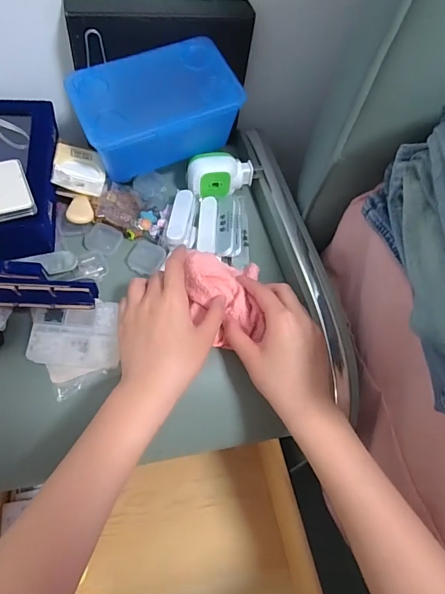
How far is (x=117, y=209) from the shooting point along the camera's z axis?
41.5 cm

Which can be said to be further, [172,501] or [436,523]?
[172,501]

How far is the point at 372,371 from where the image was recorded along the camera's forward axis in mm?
413

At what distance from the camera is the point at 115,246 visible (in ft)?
1.396

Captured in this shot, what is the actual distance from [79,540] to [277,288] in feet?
0.833

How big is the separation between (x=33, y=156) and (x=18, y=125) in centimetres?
10.1

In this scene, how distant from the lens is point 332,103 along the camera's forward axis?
16.11 inches

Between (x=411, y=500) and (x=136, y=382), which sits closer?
(x=136, y=382)

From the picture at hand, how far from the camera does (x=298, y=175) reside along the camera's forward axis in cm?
49.7

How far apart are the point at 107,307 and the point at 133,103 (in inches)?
8.31

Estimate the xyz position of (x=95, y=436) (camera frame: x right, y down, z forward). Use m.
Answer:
(-0.090, 0.099, 0.275)

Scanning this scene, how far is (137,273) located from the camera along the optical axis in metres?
0.414

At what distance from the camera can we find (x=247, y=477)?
50.4 centimetres

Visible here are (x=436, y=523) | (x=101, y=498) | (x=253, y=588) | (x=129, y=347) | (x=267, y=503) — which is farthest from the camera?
(x=267, y=503)

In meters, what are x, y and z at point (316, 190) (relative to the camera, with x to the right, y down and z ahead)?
(0.104, -0.118, 0.435)

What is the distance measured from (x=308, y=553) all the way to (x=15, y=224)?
17.37 inches

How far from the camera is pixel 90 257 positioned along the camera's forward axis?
41.7cm

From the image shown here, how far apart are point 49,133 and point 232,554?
0.532 metres

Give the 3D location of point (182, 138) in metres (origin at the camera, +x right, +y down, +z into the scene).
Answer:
(-0.042, -0.168, 0.409)

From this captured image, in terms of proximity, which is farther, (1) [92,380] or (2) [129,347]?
(1) [92,380]

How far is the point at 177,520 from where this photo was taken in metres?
0.476

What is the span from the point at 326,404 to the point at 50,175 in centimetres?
34.6

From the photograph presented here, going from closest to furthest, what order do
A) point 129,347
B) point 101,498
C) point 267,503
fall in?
point 101,498 < point 129,347 < point 267,503
